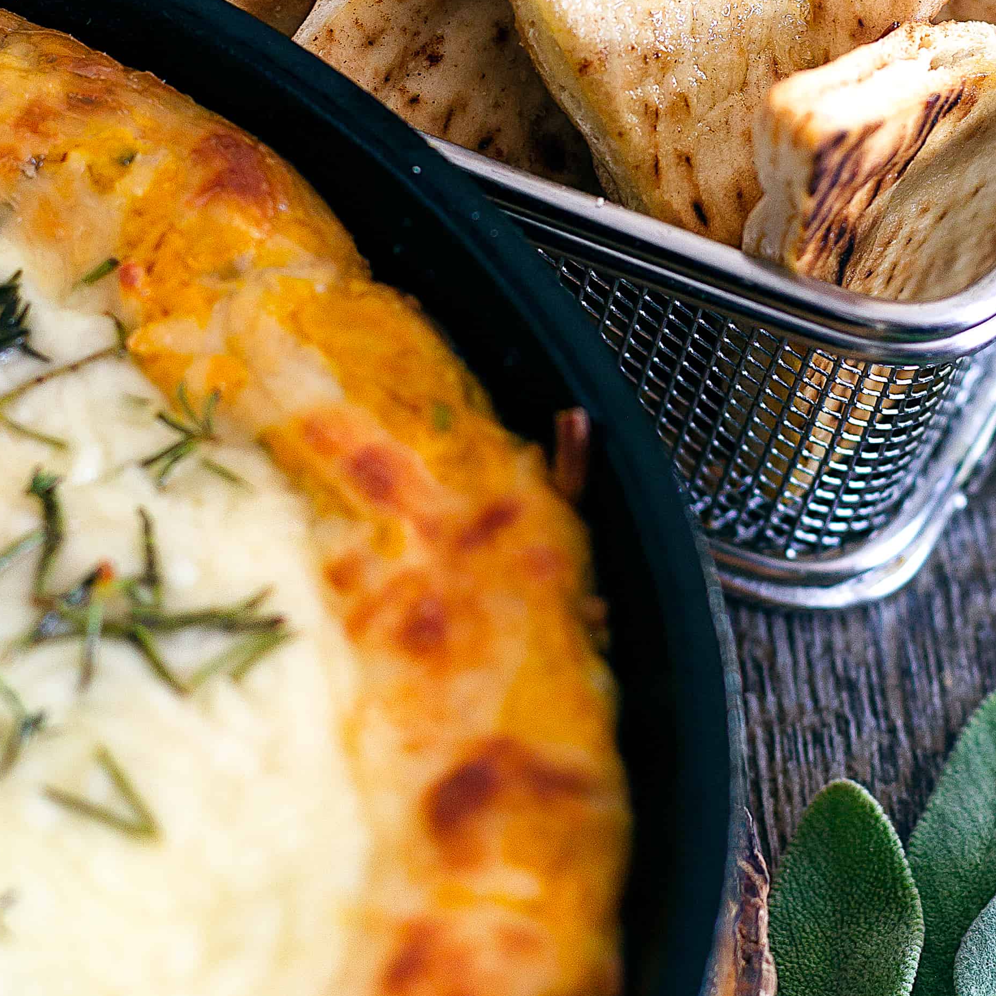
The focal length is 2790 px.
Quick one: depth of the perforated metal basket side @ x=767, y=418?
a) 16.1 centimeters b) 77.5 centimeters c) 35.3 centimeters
c) 35.3 centimeters
